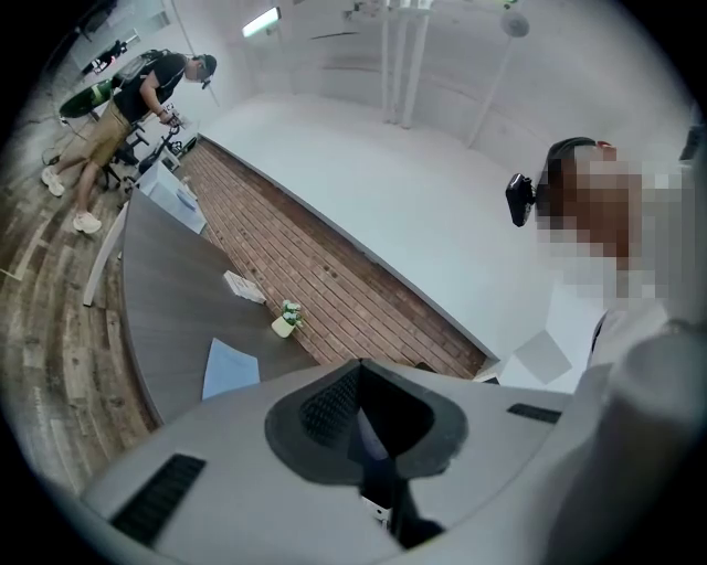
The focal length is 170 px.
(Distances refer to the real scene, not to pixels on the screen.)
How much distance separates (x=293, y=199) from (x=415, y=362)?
4.771ft

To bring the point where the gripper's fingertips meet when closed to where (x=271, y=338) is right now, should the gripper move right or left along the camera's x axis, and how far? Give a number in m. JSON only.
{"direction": "left", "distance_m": 0.392}

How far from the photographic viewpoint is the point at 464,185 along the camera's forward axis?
1051mm

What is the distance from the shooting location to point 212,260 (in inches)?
30.37

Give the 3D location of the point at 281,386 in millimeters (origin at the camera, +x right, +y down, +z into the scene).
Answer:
(-37, 53, 69)

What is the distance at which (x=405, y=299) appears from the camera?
96.3 centimetres

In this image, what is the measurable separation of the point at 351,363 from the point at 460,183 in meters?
1.477

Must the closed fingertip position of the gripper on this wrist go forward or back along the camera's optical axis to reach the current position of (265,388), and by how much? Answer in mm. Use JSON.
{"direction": "back", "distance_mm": 44}

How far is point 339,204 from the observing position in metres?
1.018

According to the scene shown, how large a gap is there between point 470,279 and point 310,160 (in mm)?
1459

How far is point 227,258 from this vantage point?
1.011m

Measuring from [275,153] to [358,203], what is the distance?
1.079 meters

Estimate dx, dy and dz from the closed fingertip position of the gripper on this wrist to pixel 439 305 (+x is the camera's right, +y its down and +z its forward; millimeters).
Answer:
(419, 81, 694)

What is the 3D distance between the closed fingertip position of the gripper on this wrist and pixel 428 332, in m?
0.924

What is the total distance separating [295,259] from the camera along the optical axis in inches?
42.03

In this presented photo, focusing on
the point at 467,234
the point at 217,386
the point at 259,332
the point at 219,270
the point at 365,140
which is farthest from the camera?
the point at 365,140

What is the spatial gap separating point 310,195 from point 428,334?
3.826 feet

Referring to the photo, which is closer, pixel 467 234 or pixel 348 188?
pixel 467 234

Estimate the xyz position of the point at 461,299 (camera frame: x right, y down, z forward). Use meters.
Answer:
(0.559, 0.109, 0.802)

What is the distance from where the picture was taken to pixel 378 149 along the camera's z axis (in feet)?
3.940

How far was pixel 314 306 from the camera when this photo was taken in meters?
0.969

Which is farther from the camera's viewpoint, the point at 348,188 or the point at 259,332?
the point at 348,188

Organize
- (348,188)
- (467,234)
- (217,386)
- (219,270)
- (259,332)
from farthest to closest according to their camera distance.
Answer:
1. (348,188)
2. (467,234)
3. (219,270)
4. (259,332)
5. (217,386)

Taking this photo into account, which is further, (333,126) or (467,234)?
(333,126)

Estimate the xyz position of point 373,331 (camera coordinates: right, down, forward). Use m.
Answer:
(0.100, 0.297, 0.914)

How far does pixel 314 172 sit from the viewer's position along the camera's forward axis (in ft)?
3.723

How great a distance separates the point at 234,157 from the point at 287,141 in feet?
2.515
